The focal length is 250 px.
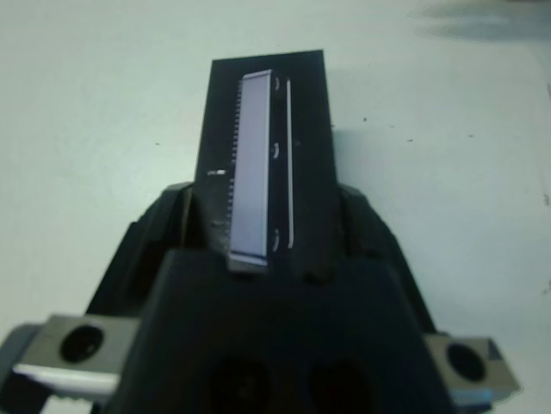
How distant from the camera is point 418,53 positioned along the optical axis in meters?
0.181

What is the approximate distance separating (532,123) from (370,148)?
106 millimetres

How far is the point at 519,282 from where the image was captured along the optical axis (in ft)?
0.487

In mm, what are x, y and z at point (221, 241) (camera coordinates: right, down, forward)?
(-14, 12, 92)

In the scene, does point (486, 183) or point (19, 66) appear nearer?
point (486, 183)

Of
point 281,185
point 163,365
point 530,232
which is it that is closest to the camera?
point 163,365

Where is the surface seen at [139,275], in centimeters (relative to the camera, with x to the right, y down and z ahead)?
(-3.3, 1.8, 6.9)

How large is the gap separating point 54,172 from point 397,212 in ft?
0.868

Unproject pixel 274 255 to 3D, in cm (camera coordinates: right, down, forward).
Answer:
(0.5, 1.6, 8.7)

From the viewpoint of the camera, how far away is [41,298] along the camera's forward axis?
0.632ft

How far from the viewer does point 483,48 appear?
17.4cm

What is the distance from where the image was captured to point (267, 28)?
202 millimetres

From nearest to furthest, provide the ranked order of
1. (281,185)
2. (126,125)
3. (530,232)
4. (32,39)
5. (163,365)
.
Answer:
1. (163,365)
2. (281,185)
3. (530,232)
4. (126,125)
5. (32,39)

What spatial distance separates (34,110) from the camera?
0.222 m

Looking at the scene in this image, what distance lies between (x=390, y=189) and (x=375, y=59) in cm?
9.7

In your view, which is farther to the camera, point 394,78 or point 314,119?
point 394,78

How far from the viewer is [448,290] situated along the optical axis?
15.4 cm

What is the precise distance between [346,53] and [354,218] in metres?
0.160

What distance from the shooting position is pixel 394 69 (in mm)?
181

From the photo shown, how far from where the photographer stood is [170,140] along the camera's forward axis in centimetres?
19.8

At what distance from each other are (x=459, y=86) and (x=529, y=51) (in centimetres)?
6.1

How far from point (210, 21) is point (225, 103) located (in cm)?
14.7

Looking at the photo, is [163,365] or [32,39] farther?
[32,39]
